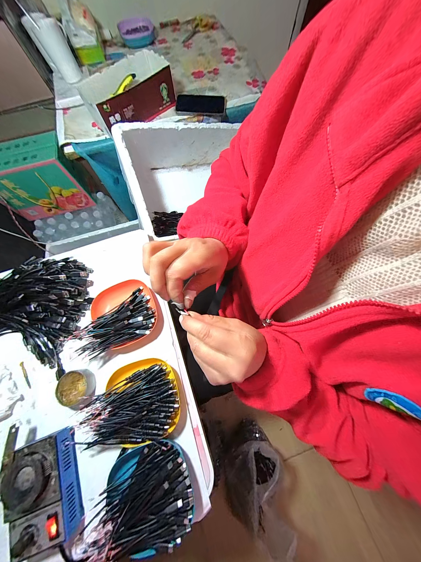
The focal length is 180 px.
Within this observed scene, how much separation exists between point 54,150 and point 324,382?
101.4 cm

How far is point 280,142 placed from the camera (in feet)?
0.688

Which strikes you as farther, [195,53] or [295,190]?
[195,53]

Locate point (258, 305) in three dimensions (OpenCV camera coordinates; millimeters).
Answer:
(71, 36, 265)

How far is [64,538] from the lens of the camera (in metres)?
0.282

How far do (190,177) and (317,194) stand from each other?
0.705 meters

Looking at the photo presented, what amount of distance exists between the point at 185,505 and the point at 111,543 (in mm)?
116

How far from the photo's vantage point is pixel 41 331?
0.409 m

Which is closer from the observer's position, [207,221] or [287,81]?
[287,81]

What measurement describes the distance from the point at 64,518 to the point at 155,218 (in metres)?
0.717

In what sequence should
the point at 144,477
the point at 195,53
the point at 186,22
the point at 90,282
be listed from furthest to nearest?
the point at 186,22 > the point at 195,53 > the point at 90,282 > the point at 144,477

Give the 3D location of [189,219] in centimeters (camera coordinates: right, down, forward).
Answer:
(-3.3, -9.5, 27.6)

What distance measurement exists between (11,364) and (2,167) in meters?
0.720

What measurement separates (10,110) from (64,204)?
12.26 inches

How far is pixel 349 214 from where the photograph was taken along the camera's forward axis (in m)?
0.150

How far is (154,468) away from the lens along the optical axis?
1.042ft

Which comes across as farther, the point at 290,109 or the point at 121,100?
the point at 121,100

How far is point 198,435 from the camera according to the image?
35.1cm

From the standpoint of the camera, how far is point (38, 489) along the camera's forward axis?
294 millimetres

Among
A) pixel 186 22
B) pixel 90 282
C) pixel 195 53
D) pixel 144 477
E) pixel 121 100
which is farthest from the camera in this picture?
pixel 186 22

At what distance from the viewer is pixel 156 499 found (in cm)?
29.4

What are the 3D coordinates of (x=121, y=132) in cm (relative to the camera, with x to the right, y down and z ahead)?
(-24.2, -40.3, 48.7)

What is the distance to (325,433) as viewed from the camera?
225 mm
